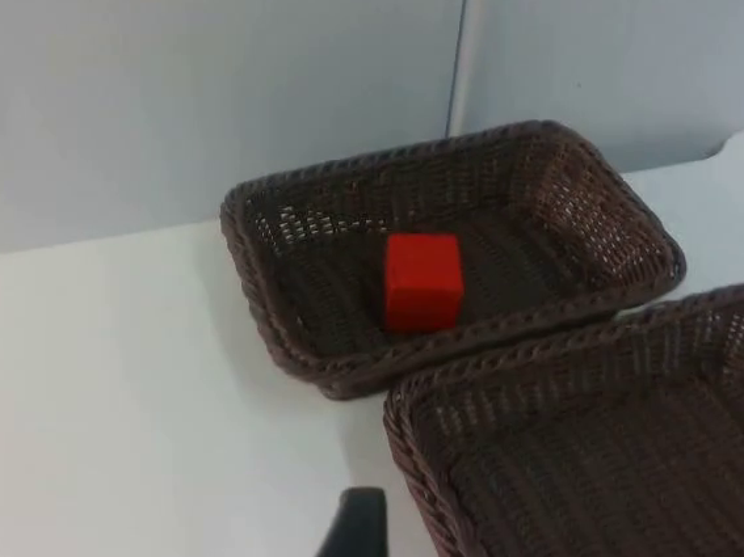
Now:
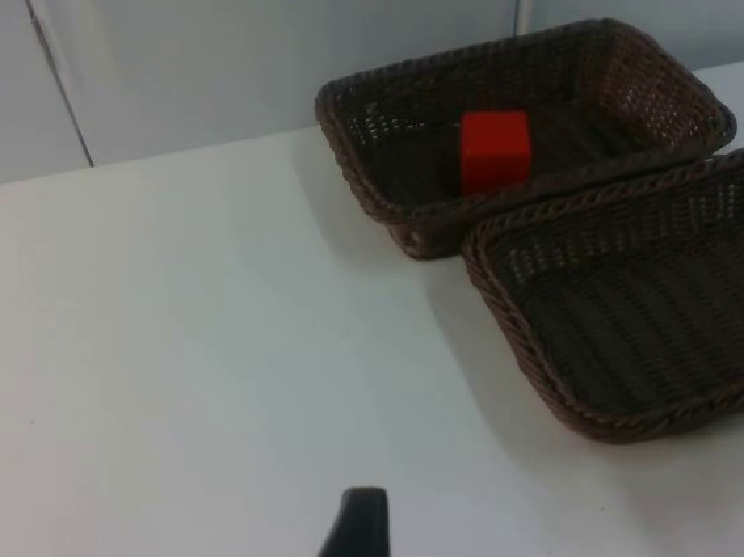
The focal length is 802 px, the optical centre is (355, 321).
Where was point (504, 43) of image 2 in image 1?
[436, 146]
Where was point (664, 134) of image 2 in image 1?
[606, 259]
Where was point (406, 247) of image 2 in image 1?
[321, 389]
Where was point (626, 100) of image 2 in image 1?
[565, 213]
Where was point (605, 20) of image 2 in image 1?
[546, 122]
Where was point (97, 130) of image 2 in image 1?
out of view
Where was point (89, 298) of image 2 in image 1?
out of view
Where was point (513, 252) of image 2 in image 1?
[441, 410]
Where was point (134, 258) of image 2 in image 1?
[1, 387]
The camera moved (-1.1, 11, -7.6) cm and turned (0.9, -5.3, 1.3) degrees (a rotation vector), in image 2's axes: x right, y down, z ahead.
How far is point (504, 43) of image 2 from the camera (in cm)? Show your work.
Same point in image 1: (436, 146)
Lens distortion: small
Without the rotation = (436, 146) rotated by (-0.9, 5.3, -1.3) degrees = (508, 154)
Shift in y = 154 - 43 = 111 px
Pixels from centre = 154 - 321 = -167 px
Depth = (focal length × move down - pixels from centre × move ahead) / shift = (802 × 11 - (-167) × (-7.6)) / 111 = (8822 - 1269.2) / 111 = 7552.8 / 111 = 68.0 cm
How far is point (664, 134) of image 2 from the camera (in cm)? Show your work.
Same point in image 1: (606, 259)
Lens distortion: small
Without the rotation = (606, 259) rotated by (-0.9, 5.3, -1.3) degrees = (688, 263)
Shift in y = 263 - 134 = 129 px
Pixels from centre = 263 - 321 = -58 px
Depth = (focal length × move down - pixels from centre × move ahead) / shift = (802 × 11 - (-58) × (-7.6)) / 129 = (8822 - 440.8) / 129 = 8381.2 / 129 = 65.0 cm
